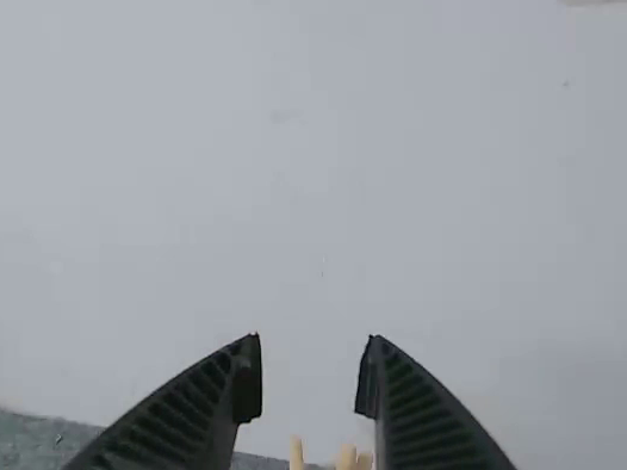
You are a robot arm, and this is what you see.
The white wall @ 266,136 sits 35.6 centimetres from the camera.
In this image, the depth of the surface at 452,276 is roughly 35.2 centimetres.
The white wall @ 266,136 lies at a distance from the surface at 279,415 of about 24.1 centimetres.
